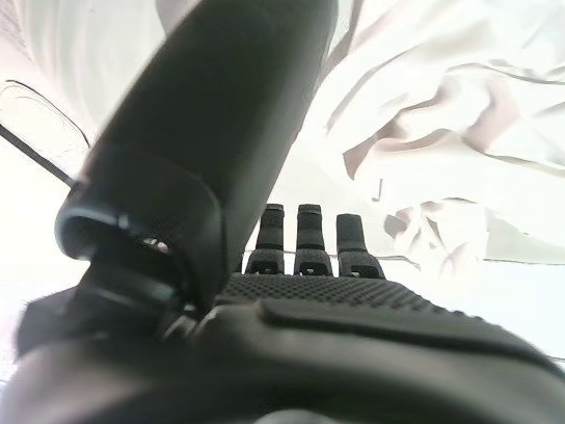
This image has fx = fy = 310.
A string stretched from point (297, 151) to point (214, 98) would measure 36.3 centimeters.
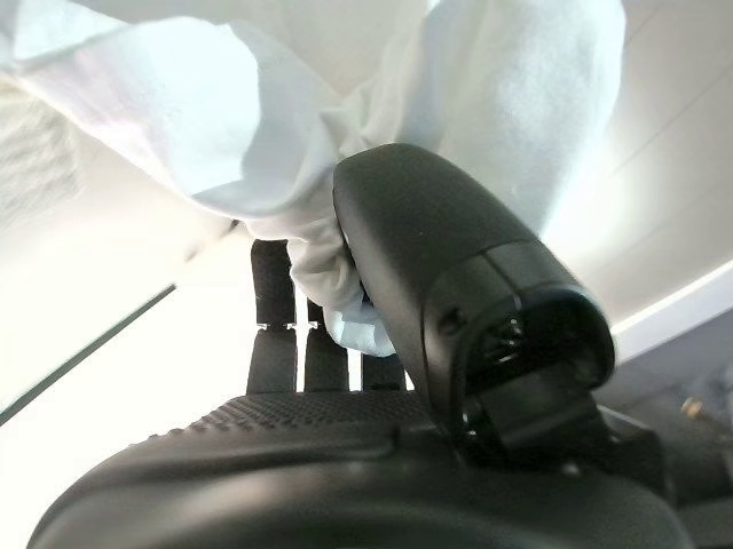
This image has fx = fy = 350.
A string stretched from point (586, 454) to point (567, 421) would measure 0.5 centimeters.
